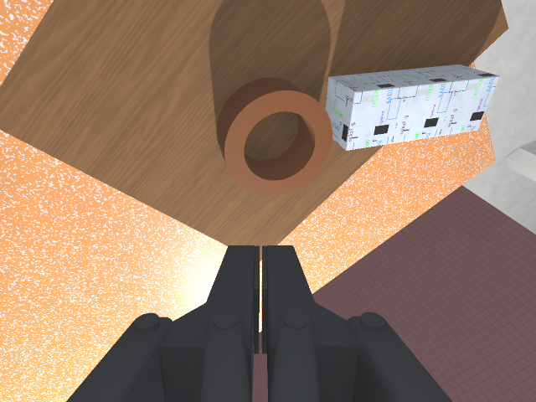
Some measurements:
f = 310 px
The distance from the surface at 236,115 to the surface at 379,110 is 14 cm.
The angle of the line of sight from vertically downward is 39 degrees.
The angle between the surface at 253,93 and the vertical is 0 degrees.
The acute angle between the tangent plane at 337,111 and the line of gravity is 0 degrees.
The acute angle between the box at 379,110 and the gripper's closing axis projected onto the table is 2 degrees.
